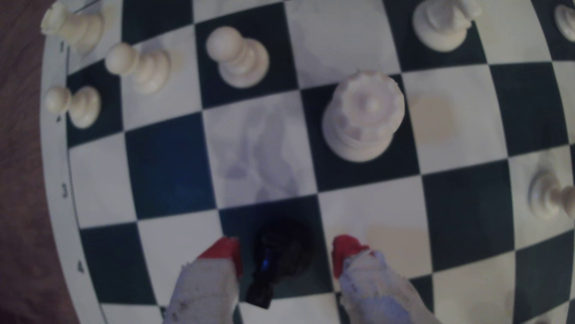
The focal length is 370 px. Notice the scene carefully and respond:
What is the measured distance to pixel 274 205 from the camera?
130 mm

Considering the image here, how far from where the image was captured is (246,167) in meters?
0.131

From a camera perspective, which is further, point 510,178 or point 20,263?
point 20,263

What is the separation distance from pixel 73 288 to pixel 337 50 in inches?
6.47

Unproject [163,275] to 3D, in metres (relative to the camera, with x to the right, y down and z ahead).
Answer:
(-0.056, 0.043, 0.135)

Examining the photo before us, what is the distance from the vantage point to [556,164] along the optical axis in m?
0.119

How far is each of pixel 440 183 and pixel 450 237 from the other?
20 mm

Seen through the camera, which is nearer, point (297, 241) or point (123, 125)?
point (297, 241)

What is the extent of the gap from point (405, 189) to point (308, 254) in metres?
0.040

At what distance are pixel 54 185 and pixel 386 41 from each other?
0.531 ft

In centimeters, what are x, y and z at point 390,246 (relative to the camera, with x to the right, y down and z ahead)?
(3.1, 2.7, 12.6)

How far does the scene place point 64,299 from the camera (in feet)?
0.467

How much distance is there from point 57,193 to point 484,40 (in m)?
0.201

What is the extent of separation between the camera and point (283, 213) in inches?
5.11

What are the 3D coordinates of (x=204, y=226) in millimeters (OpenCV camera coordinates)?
(-36, 21, 133)

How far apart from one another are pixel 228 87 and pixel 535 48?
13.0 centimetres

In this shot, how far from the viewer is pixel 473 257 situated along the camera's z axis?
12.3 centimetres

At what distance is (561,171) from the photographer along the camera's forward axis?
4.66 inches

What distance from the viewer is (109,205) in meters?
0.137

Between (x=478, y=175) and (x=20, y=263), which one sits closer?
(x=478, y=175)

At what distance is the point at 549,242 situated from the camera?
11.9 cm
